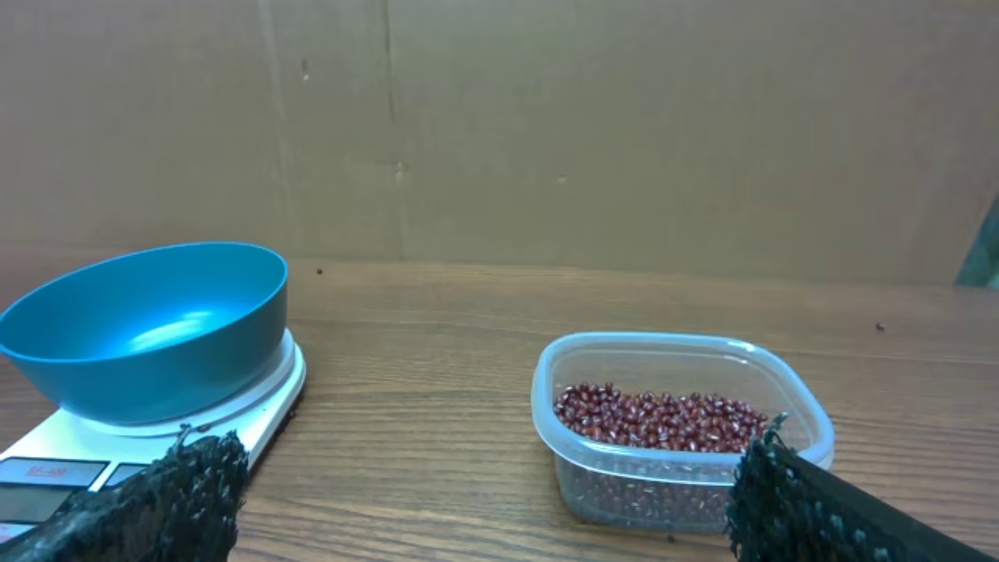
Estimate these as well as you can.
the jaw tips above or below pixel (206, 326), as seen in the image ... Below
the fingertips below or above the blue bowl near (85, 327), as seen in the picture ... Below
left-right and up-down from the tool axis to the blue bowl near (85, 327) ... Left by 29.8 cm, down by 11.2 cm
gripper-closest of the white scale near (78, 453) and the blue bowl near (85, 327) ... The white scale
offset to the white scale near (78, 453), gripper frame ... Left by 26.1 cm, down by 15.8 cm, forward by 16.6 cm
